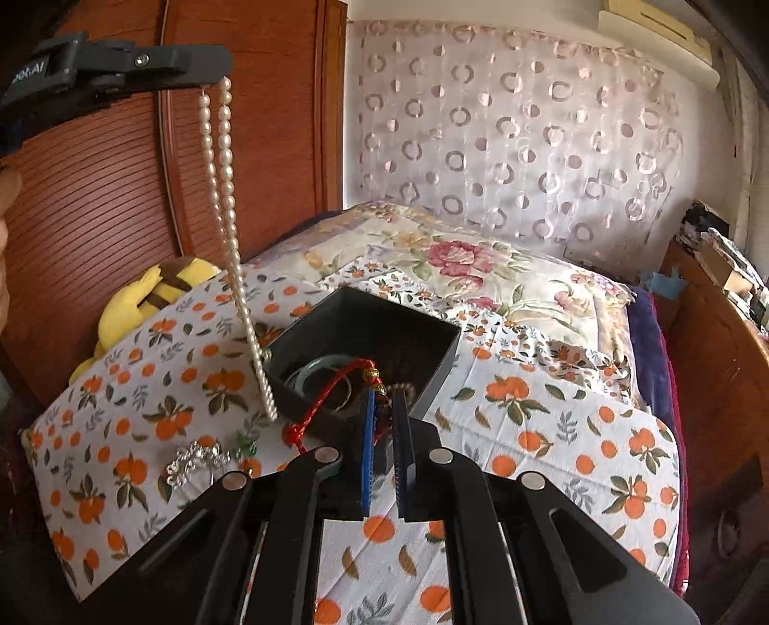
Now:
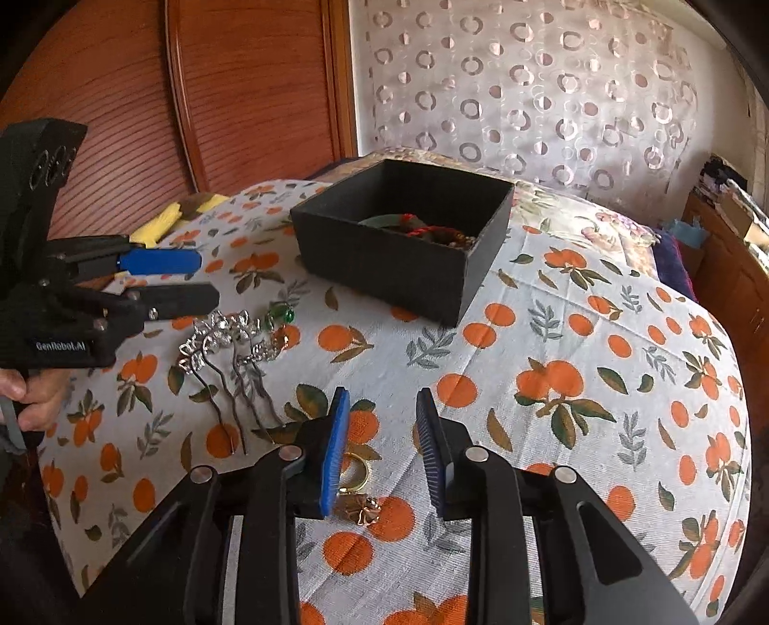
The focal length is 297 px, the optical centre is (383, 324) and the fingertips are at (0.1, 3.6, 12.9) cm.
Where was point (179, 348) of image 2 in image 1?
[166, 467]
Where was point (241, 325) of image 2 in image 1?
[215, 455]
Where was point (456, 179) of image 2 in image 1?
[408, 316]
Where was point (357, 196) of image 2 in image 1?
[316, 325]
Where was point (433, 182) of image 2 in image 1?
[385, 317]
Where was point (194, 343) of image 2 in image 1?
[178, 465]
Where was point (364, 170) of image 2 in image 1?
[325, 297]
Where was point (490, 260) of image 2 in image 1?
[431, 399]
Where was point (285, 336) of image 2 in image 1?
[249, 468]
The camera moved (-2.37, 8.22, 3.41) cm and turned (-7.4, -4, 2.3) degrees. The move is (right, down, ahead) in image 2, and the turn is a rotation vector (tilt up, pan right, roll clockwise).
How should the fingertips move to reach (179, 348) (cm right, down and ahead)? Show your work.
In image 1: (166, 467)
Lens distortion: too large to triangulate
Depth by eye ≈ 16.2 cm
Right of the camera ≈ -13.4 cm
Down from the camera ≈ 1.6 cm
From the fingertips = (right, down, depth) − fingertips = (-13.4, 1.6, 16.2) − (0.1, 3.6, 12.9) = (-13.5, -2.0, 3.3) cm
Between the fingers? no
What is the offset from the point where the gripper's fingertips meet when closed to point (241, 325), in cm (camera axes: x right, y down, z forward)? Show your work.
In image 1: (215, 455)
Lens distortion: too large to triangulate
Depth by eye ≈ 18.2 cm
Right of the camera ≈ -9.4 cm
Down from the camera ≈ 0.1 cm
From the fingertips = (right, down, depth) − fingertips = (-9.4, 0.1, 18.2) − (0.1, 3.6, 12.9) = (-9.5, -3.5, 5.3) cm
Between the fingers? no
